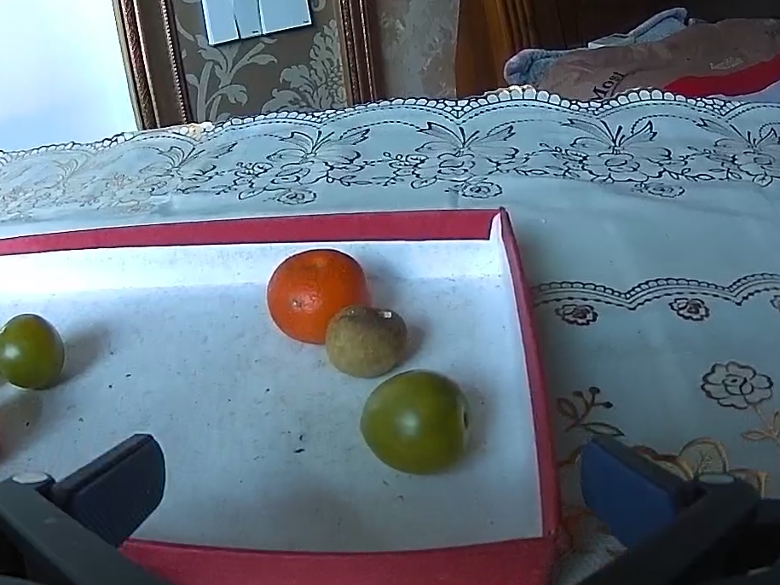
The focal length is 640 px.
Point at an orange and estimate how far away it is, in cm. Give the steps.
Pixel: (313, 286)
Endpoints: (277, 324), (353, 258)
Apparent span = sqrt((353 - 277)^2 + (324 - 258)^2) = 101 px
Physical span ≈ 4.2 cm
Distance = focal length * physical span / apparent span = 640 * 4.2 / 101 = 26.6 cm
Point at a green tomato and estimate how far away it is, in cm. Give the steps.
Pixel: (413, 424)
Endpoints: (361, 422), (468, 422)
Apparent span = 468 - 361 = 107 px
Physical span ≈ 3.4 cm
Distance = focal length * physical span / apparent span = 640 * 3.4 / 107 = 20.3 cm
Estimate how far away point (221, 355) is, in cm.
27.1
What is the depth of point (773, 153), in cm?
43.2
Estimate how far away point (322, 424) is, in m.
0.226
